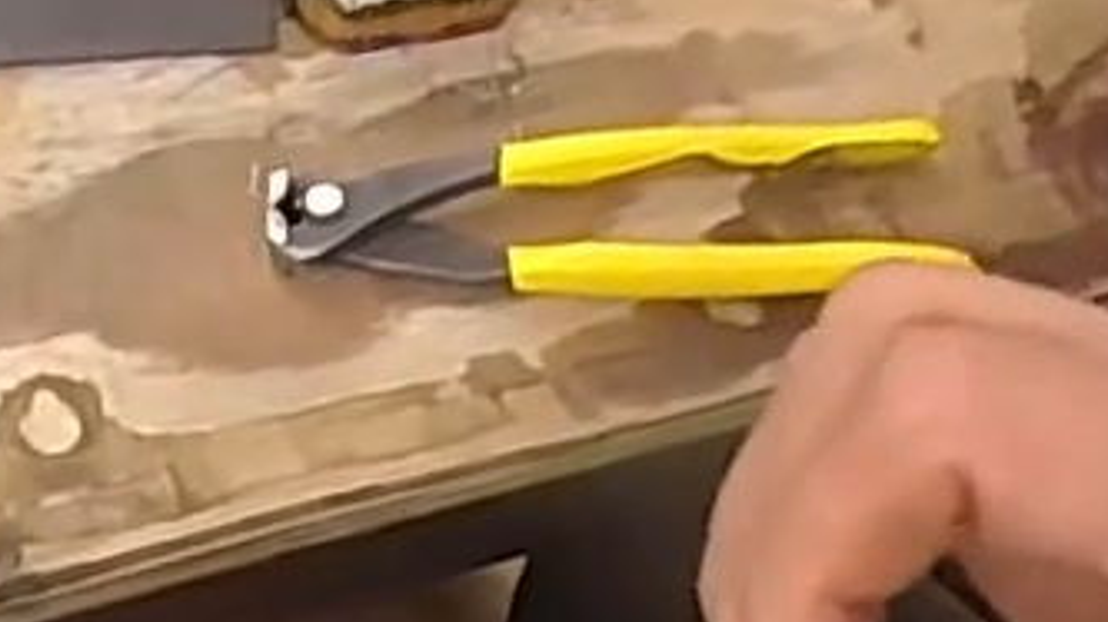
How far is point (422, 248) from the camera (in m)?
0.465
